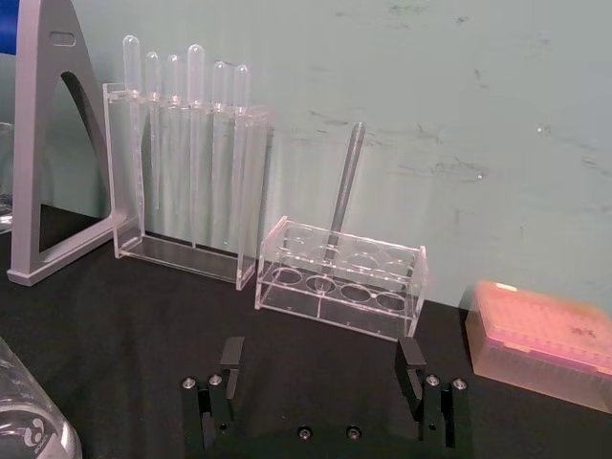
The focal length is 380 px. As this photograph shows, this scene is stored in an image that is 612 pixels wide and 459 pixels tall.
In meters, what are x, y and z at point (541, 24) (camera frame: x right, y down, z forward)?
(0.197, -0.170, 0.308)

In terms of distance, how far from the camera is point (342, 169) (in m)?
0.400

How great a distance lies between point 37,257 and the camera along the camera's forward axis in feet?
1.192

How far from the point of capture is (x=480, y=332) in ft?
1.099

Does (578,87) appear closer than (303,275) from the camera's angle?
Yes

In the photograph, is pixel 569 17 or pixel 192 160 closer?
pixel 569 17

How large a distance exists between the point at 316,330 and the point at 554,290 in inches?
10.03

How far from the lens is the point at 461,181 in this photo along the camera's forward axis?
0.372 meters

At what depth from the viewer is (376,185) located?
39.7cm

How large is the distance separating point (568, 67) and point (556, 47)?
0.066 ft

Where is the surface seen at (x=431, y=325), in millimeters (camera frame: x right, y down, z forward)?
(133, 100, 390)

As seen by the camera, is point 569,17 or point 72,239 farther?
point 72,239

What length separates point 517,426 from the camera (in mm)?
287

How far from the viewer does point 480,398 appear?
308 millimetres

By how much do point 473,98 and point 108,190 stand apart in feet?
1.372

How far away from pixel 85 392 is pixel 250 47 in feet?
1.099

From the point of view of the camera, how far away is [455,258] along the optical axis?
0.405 m

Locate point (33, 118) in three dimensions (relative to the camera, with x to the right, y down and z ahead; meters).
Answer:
(-0.238, -0.099, 0.329)

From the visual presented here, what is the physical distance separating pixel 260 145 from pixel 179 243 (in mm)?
169

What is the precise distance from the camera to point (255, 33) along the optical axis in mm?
371

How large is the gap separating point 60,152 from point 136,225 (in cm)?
15.8
